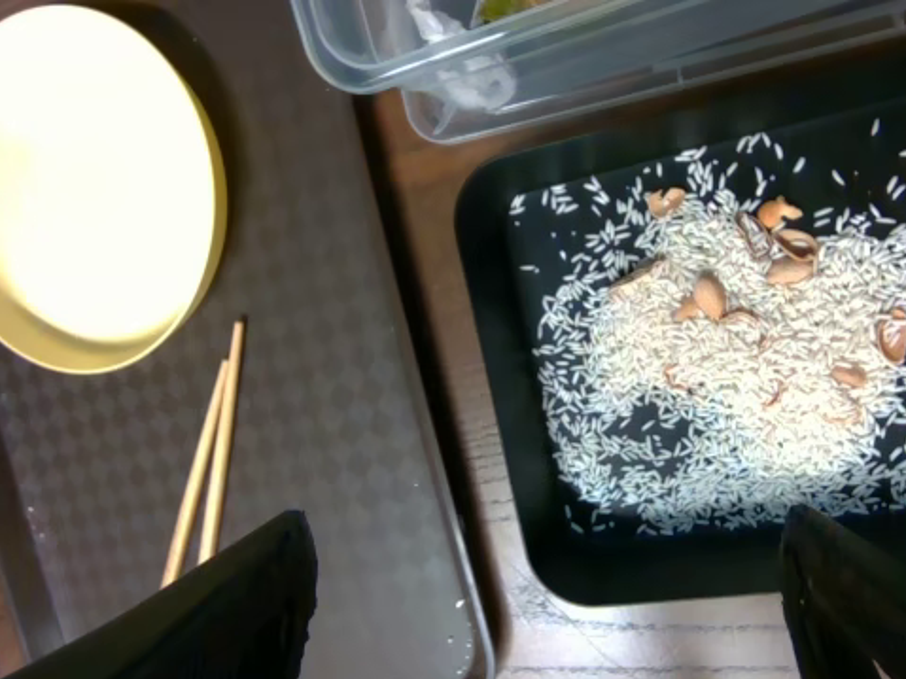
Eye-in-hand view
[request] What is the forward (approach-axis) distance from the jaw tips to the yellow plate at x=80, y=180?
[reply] 26.3cm
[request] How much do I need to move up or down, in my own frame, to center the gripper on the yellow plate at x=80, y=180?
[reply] up: 1.2cm
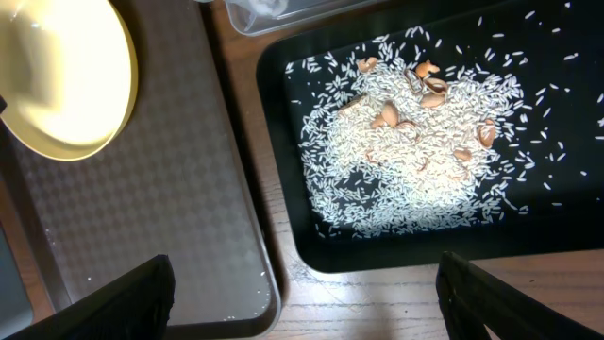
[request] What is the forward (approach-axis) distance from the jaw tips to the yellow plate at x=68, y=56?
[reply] 25.9cm
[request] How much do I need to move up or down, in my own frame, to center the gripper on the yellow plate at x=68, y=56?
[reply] up: 4.7cm
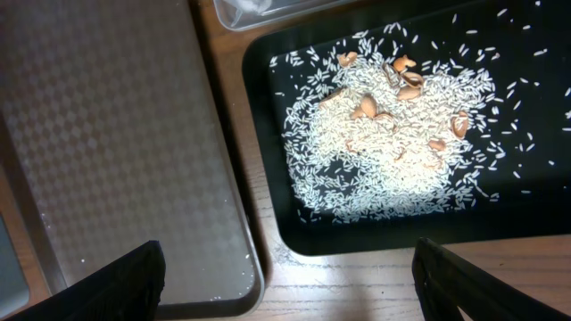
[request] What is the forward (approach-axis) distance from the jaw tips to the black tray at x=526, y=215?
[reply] 12.0cm
